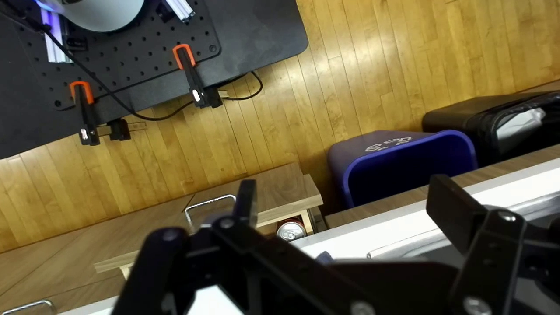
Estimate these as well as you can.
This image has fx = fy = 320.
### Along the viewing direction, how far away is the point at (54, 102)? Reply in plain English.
From where the picture was taken, the point at (54, 102) is about 54.2 centimeters away.

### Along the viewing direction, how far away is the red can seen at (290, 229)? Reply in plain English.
From where the picture was taken, the red can seen at (290, 229) is about 62.0 centimeters away.

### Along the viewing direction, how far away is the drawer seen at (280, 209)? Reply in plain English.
From where the picture was taken, the drawer seen at (280, 209) is about 61.5 centimeters away.

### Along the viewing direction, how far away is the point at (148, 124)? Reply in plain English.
From where the picture was taken, the point at (148, 124) is about 133.4 centimeters away.

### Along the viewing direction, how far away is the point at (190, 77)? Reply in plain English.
From where the picture was taken, the point at (190, 77) is about 52.5 centimeters away.

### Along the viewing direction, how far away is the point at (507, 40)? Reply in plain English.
From where the picture was taken, the point at (507, 40) is about 136.6 centimeters away.

